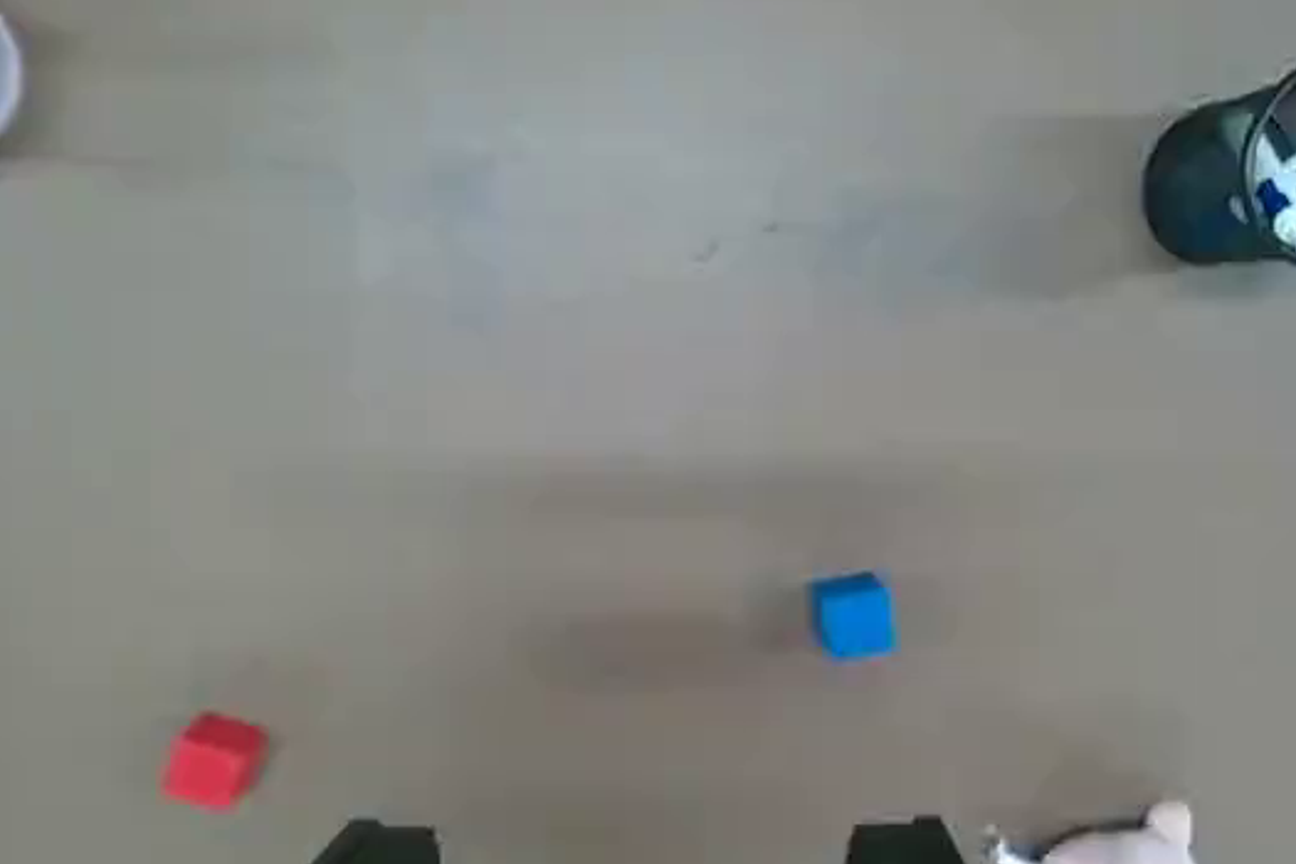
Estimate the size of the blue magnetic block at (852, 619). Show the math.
Real span ≈ 4.4 cm
Edge pixels: (847, 577), (857, 658)
Span in the image = √((857 - 847)² + (658 - 577)²) = 82 px
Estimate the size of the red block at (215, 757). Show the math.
Real span ≈ 4.6 cm
Edge pixels: (200, 804), (229, 717)
Span in the image = √((229 - 200)² + (804 - 717)²) = 92 px
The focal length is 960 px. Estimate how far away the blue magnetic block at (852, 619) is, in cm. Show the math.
Depth = focal length × real span / span in the image = 960 × 4.4 / 82 = 51.5 cm
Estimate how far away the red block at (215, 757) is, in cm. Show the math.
Depth = focal length × real span / span in the image = 960 × 4.6 / 92 = 48.0 cm
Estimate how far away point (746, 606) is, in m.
0.535
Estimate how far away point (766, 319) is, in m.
0.499
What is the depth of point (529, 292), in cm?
48.7
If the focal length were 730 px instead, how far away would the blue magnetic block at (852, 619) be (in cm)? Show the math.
Depth = focal length × real span / span in the image = 730 × 4.4 / 82 = 39.2 cm
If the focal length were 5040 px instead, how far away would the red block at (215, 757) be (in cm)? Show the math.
Depth = focal length × real span / span in the image = 5040 × 4.6 / 92 = 252.0 cm
